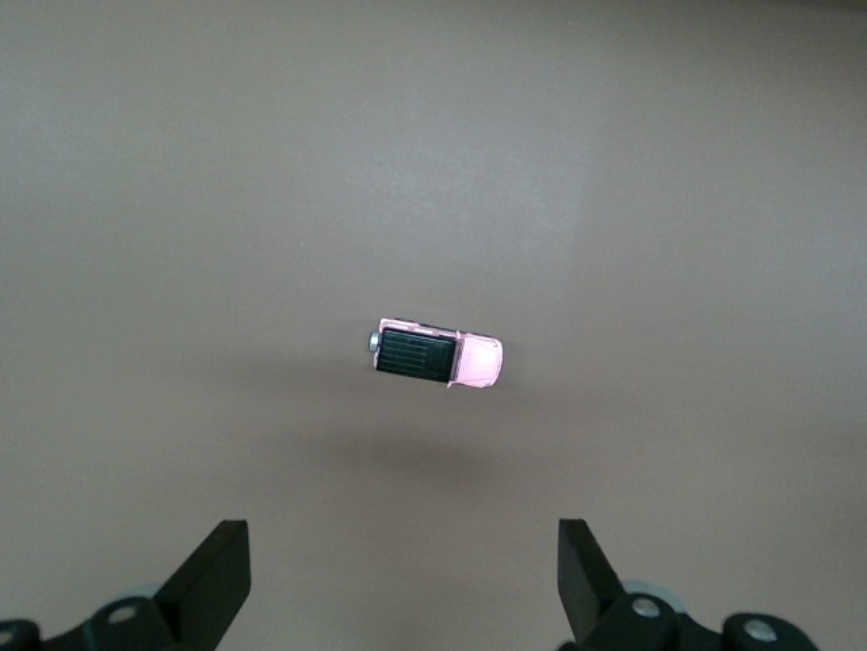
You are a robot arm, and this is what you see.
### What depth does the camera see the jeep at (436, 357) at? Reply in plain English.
The jeep at (436, 357) sits 49.8 centimeters from the camera.

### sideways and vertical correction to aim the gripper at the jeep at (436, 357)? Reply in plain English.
Relative to where the gripper currently aims, the jeep at (436, 357) lies 0.9 centimeters to the right and 0.8 centimeters up.

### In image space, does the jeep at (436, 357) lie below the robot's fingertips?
No.

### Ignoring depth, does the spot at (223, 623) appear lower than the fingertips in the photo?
Yes.

